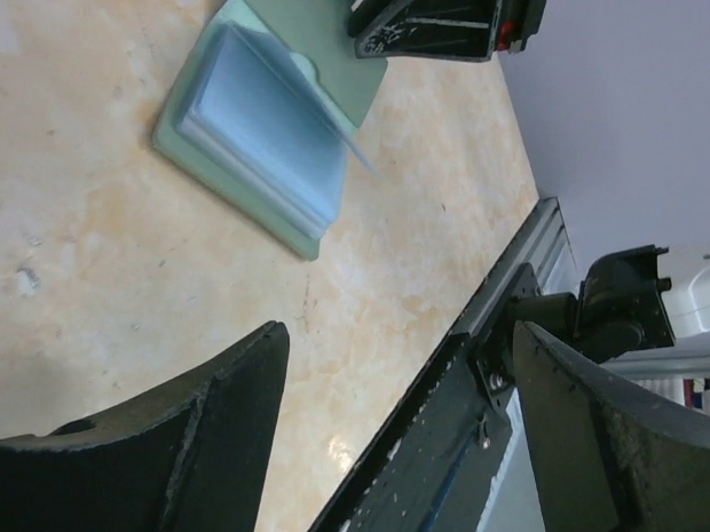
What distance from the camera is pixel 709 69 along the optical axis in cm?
56.1

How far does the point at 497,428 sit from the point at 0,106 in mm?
400

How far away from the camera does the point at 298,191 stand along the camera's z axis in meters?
0.256

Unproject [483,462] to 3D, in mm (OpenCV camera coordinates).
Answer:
(106, 162, 398)

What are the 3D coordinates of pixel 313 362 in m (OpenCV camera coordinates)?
(-0.022, 0.052, 0.272)

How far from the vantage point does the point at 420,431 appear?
34.0 centimetres

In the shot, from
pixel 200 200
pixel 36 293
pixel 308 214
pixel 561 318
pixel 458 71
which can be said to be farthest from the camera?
pixel 458 71

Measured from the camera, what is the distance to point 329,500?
26.4cm

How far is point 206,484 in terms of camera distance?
9.0 cm

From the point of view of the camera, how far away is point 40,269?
0.177 m

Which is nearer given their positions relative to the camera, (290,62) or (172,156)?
(172,156)

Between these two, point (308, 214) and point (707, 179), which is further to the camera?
point (707, 179)

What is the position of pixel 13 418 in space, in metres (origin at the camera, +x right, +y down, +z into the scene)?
(-0.107, 0.048, 0.164)

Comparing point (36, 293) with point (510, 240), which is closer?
point (36, 293)

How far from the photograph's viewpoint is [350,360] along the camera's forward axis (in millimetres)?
297

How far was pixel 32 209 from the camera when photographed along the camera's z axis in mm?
178

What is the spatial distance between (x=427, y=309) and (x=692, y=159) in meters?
0.483

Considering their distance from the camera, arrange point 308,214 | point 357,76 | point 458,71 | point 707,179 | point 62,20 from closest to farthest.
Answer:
point 62,20
point 308,214
point 357,76
point 458,71
point 707,179

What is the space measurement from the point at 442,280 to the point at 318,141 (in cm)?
17.2

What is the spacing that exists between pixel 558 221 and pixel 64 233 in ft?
2.179

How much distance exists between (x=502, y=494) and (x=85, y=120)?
1.332 ft

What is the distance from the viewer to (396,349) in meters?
0.335

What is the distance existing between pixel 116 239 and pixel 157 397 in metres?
0.126
